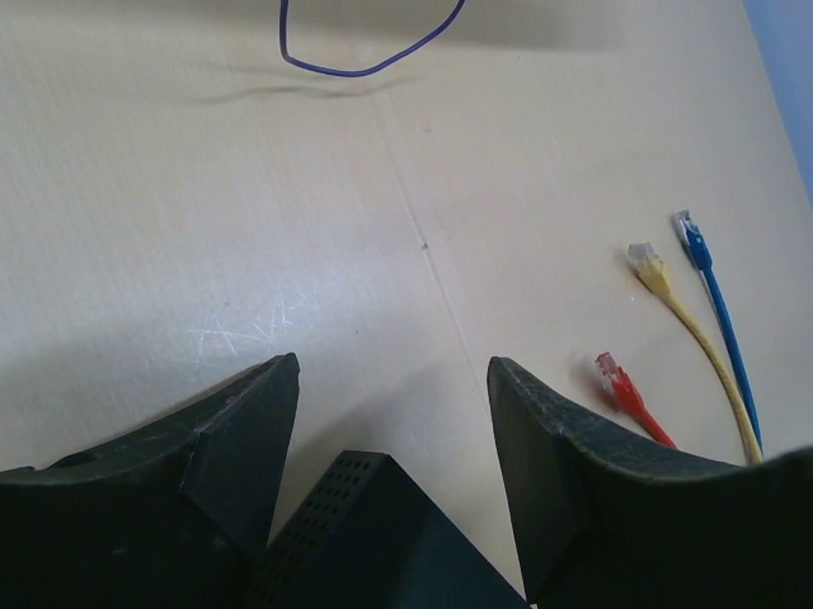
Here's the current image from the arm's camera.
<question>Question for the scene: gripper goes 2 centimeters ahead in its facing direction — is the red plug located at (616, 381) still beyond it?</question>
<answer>Yes</answer>
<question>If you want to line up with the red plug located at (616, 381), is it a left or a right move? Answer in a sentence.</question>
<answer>To line up with the red plug located at (616, 381), the gripper must shift right.</answer>
